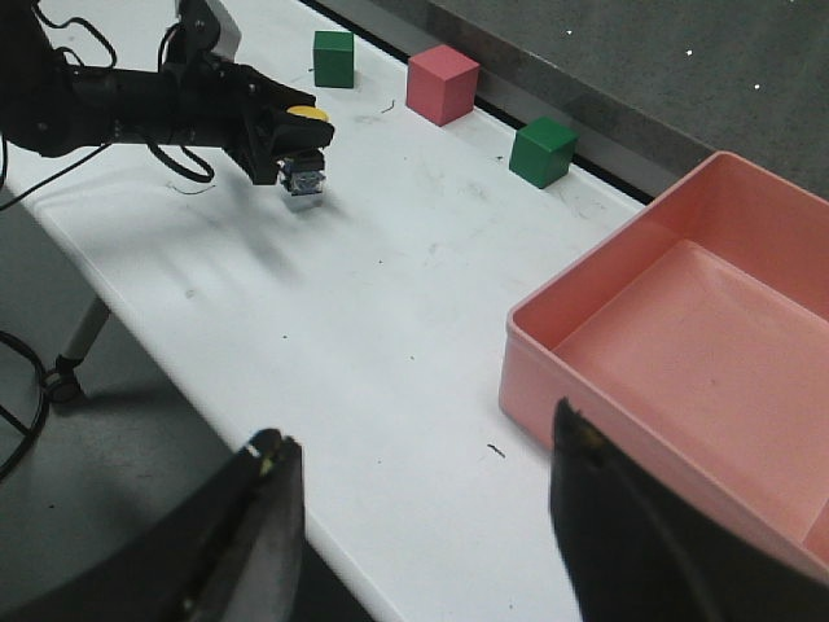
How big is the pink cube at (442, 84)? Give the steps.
Actual span ~ 9.2 cm
Endpoints: (439, 125), (445, 46)
Apparent span = sqrt((445 - 439)**2 + (125 - 46)**2) = 79 px
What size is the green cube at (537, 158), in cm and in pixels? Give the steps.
Actual span ~ 6.5 cm
Endpoints: (527, 180), (556, 123)
Apparent span = sqrt((556 - 527)**2 + (180 - 123)**2) = 64 px
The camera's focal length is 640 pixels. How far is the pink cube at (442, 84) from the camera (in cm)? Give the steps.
Depth = focal length * actual span / apparent span = 640 * 9.2 / 79 = 74.5 cm
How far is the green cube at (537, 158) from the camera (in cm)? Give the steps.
Depth = focal length * actual span / apparent span = 640 * 6.5 / 64 = 65.0 cm
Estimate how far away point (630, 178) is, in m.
0.682
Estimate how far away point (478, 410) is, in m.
0.498
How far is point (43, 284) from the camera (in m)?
1.457
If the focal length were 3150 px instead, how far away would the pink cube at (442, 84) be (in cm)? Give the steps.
Depth = focal length * actual span / apparent span = 3150 * 9.2 / 79 = 366.8 cm
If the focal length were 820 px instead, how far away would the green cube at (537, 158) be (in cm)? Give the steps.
Depth = focal length * actual span / apparent span = 820 * 6.5 / 64 = 83.3 cm
